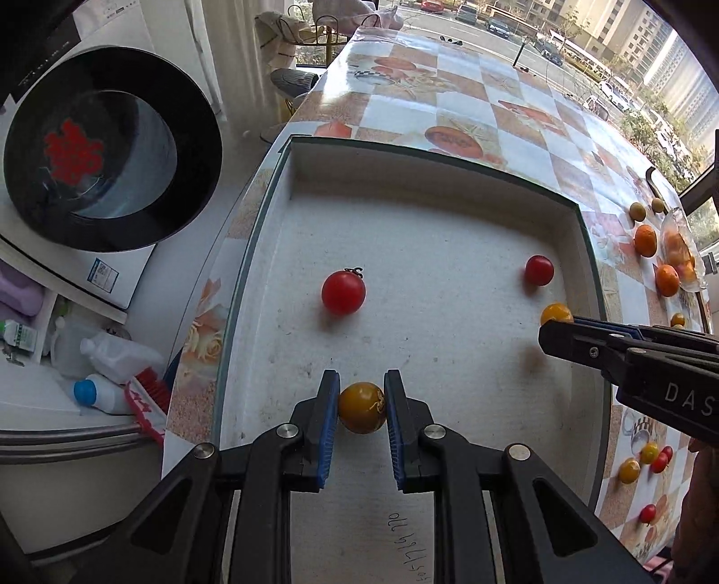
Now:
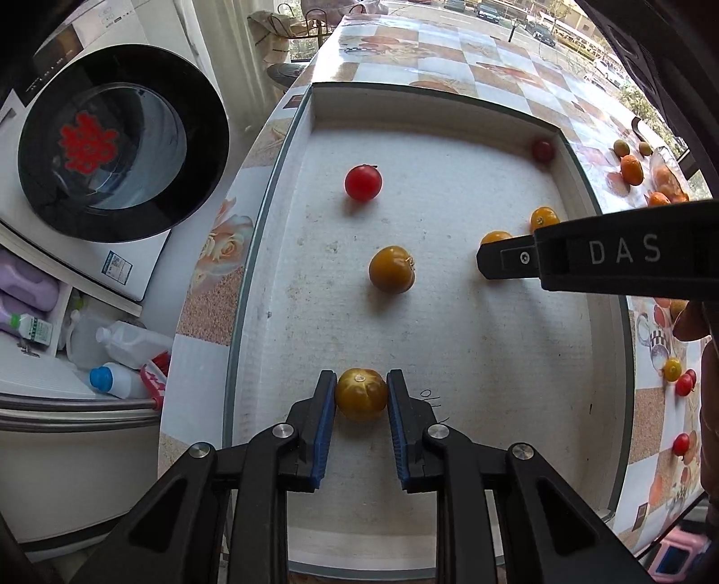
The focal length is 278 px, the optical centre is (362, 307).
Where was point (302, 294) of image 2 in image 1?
hidden
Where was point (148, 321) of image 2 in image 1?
[133, 330]
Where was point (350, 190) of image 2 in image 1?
[327, 303]
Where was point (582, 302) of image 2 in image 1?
[564, 413]
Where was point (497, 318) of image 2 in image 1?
[470, 443]
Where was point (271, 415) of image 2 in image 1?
hidden
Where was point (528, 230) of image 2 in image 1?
[522, 339]
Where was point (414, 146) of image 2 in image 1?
[411, 227]
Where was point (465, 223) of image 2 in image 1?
[455, 338]
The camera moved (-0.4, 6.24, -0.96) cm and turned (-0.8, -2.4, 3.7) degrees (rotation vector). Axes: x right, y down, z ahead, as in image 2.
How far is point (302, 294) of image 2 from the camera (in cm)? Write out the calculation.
In image 1: hidden, so can't triangulate
Estimated depth ≈ 14.2 cm
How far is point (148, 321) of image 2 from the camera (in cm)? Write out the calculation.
In image 1: (133, 330)
Lens distortion: too large to triangulate
Estimated depth ≈ 69.6 cm
